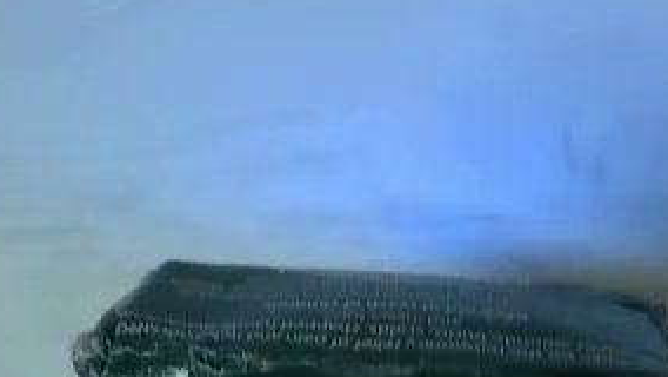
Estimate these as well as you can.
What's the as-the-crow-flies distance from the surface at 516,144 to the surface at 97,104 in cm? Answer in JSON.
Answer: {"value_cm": 10.9}
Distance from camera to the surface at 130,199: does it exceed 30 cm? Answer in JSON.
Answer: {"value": false}
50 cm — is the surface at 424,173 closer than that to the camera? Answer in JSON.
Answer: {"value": true}
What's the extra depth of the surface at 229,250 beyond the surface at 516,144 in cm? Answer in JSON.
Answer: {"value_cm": 5.2}
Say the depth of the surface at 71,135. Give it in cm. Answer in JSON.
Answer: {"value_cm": 21.6}
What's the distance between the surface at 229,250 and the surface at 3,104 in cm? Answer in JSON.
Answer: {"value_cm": 7.6}
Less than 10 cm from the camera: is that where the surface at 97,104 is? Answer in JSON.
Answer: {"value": false}
